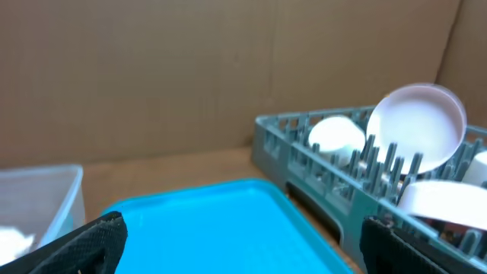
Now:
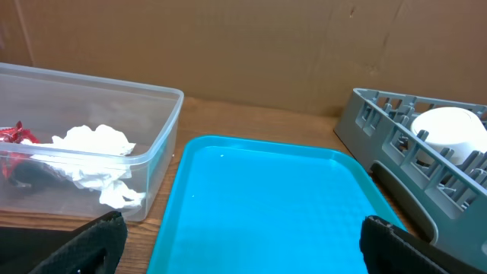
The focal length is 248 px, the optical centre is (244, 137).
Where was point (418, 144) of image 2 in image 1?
[310, 159]
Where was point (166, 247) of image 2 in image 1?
out of view
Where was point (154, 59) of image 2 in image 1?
[50, 134]
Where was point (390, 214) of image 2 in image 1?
[305, 225]
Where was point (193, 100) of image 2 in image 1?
[103, 166]
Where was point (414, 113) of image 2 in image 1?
[310, 127]
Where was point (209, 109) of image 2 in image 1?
[124, 170]
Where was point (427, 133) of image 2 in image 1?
[318, 145]
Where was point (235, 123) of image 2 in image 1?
[153, 178]
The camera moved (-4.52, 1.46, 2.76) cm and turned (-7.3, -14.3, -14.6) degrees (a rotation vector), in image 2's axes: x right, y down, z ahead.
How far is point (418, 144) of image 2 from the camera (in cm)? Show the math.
Match in image 1: (310, 159)
Lens distortion: small
Corrected for the turn = (310, 159) rotated by (7.3, 14.3, 14.6) degrees = (376, 154)
Parallax in x = 376 − 418 = -42 px
Pixels from centre = 376 − 244 = 132 px
Depth = (focal length × move right − pixels from centre × move ahead) / parallax = (248 × (-4.52) − 132 × 2.76) / (-42) = (-1120.96 − 364.32) / (-42) = -1485.28 / (-42) = 35.4 cm
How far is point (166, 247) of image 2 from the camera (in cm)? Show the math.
Match in image 1: out of view, so can't triangulate
Estimated depth ≈ 25.2 cm
